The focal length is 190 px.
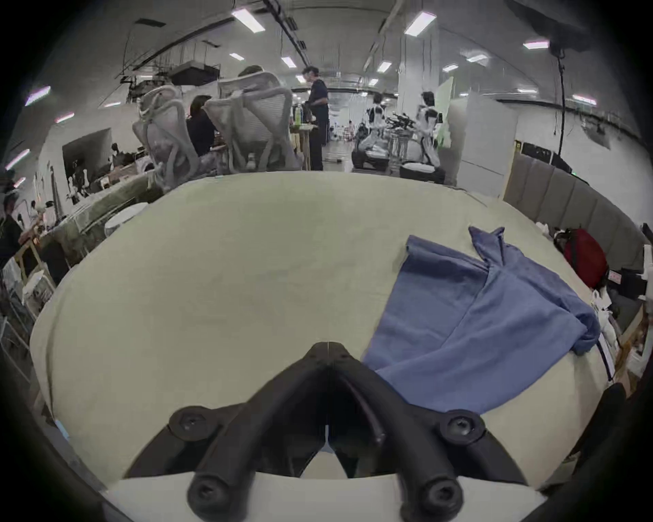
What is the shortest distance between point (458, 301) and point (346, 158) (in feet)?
14.33

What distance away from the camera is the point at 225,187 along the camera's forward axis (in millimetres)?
706

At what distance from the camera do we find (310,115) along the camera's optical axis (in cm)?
165.9

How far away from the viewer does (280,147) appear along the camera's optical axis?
103.2 centimetres

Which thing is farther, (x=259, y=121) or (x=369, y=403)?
(x=259, y=121)

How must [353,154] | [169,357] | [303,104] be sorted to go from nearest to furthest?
[169,357] < [303,104] < [353,154]

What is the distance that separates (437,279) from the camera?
0.924ft

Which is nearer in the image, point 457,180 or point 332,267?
point 332,267

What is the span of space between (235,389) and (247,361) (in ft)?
0.11

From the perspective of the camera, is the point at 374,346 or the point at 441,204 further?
the point at 441,204

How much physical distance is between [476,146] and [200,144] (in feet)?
11.51

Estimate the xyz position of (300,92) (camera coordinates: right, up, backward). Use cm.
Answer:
(-89.8, 570.9, -491.8)

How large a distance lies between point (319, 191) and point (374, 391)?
630 mm

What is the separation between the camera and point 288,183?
716mm

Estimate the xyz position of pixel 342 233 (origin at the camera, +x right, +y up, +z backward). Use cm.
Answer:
(3.3, 5.8, -40.1)

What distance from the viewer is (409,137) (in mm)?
2876

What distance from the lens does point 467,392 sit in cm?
14.3

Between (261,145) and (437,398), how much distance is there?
4.120 feet

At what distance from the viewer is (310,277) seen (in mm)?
288

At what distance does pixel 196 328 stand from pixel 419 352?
274 millimetres

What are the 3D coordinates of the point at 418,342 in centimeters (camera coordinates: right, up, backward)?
(10.8, -9.6, -20.0)

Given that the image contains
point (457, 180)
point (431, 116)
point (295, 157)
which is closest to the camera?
point (295, 157)

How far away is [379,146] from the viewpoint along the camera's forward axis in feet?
10.92
